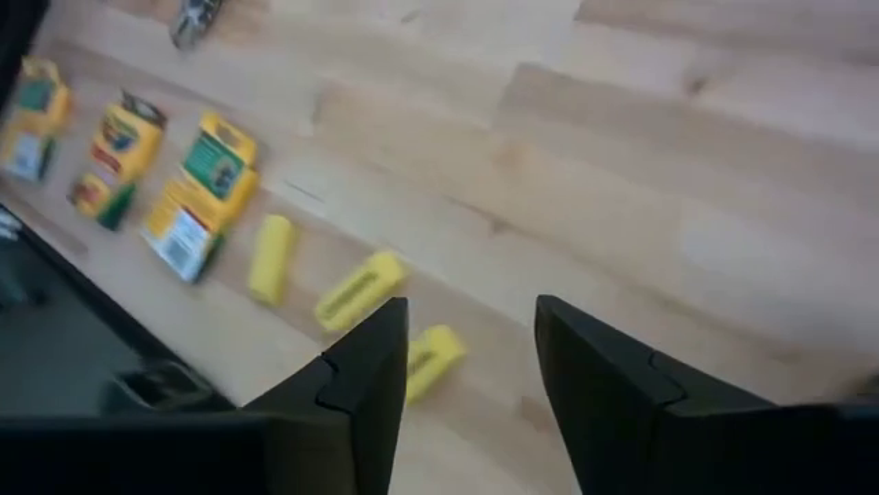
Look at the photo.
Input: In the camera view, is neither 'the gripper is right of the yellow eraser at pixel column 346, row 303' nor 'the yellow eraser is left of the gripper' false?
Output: yes
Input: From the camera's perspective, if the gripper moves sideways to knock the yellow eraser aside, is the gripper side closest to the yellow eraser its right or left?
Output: left
